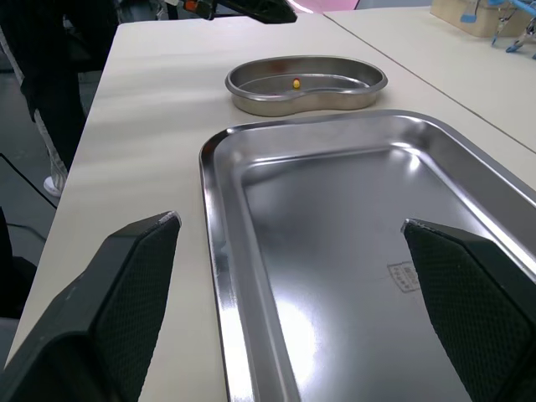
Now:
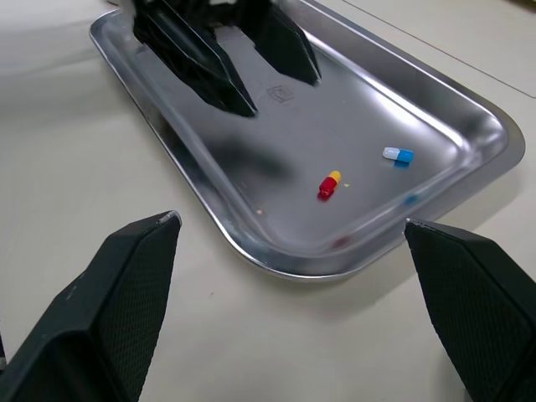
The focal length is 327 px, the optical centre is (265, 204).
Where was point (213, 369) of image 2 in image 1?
out of view
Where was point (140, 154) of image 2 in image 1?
[198, 341]
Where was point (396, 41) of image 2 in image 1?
out of view
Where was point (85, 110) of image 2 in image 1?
hidden
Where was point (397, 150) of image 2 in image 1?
out of view
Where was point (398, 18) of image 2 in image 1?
out of view
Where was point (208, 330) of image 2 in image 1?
out of view
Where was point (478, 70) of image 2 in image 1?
out of view
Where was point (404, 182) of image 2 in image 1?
out of view
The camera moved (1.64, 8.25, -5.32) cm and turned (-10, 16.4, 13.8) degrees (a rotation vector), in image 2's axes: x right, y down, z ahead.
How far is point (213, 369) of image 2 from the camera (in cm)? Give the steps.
Match in image 1: out of view, so can't triangulate
Depth: about 13.0 cm
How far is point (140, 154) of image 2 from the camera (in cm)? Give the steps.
Match in image 1: (198, 341)
Lens distortion: small
Corrected for the turn = (198, 341) rotated by (10, -16.4, -13.8) degrees = (131, 310)
Disparity in y = 310 - 154 = 156 px
Pixels from centre = 310 - 204 = 106 px
Depth = (focal length * move down - pixels from centre * move ahead) / disparity = (327 * 8.25 - 106 * (-5.32)) / 156 = (2697.75 - (-563.92)) / 156 = 3261.67 / 156 = 20.9 cm
